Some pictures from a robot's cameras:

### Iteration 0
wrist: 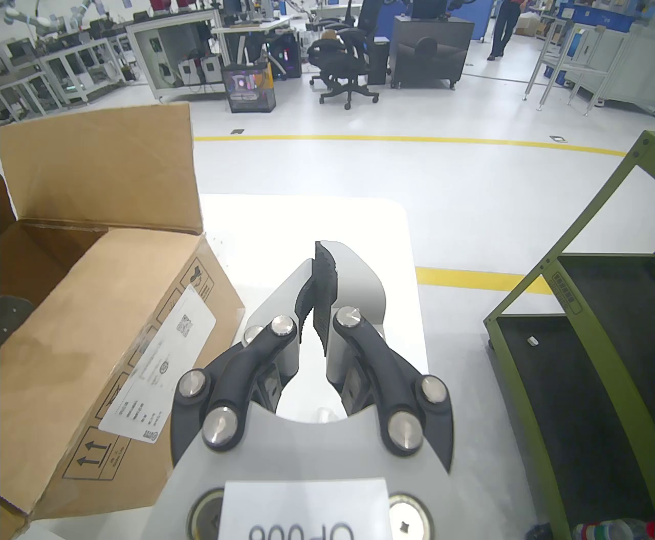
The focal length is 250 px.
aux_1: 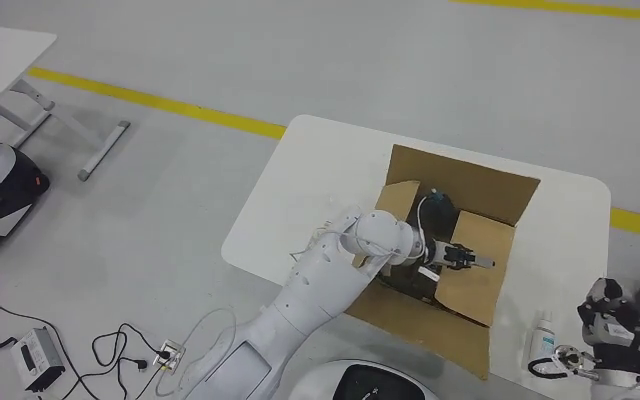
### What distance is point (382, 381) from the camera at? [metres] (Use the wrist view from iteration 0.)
0.07 meters

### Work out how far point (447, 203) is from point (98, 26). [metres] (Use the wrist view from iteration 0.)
5.81 meters


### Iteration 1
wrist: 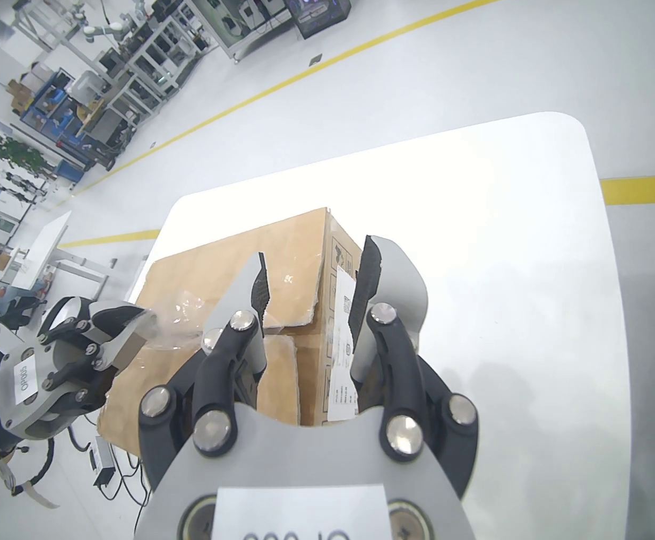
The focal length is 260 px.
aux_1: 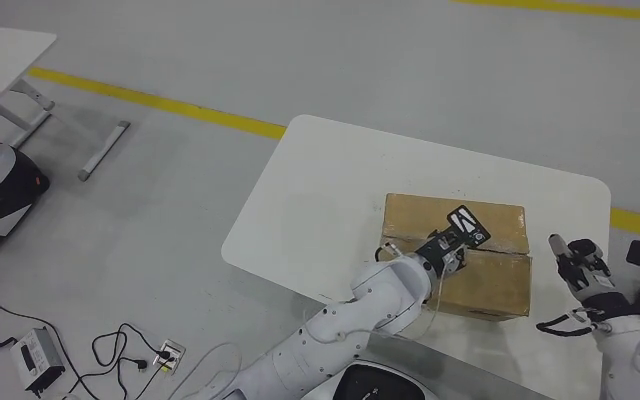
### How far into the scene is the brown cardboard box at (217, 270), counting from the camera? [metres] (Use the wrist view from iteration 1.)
0.28 meters

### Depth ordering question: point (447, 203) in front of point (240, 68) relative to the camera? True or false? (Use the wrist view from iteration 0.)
True

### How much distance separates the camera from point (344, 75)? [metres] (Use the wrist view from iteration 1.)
1.68 meters

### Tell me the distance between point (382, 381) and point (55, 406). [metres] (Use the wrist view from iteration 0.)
0.23 meters

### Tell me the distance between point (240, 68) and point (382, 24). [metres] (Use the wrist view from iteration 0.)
2.13 meters

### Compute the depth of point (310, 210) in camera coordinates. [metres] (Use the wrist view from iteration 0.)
0.53 meters

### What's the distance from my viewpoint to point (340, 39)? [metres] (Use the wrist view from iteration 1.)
1.89 meters

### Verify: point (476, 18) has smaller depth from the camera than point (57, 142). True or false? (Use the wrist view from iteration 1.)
True

